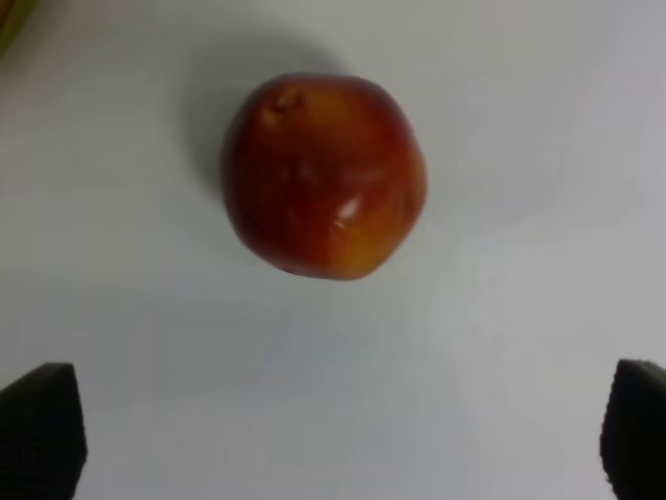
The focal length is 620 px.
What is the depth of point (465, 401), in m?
0.292
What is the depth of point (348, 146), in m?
0.195
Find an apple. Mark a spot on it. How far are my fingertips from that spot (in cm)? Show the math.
Where the fingertips would meet: at (355, 415), depth: about 12.0 cm
Apple: at (323, 169), depth: about 19.3 cm
Ahead = object depth - fingertip depth = 19.3 - 12.0 = 7.3 cm
Right of the fingertips: about -0.7 cm
Down from the fingertips: about -5.7 cm
Distance = sqrt(ahead^2 + right^2 + down^2) = sqrt(7.3^2 + (-0.7)^2 + (-5.7)^2) = 9.3 cm
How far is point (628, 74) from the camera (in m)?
0.273
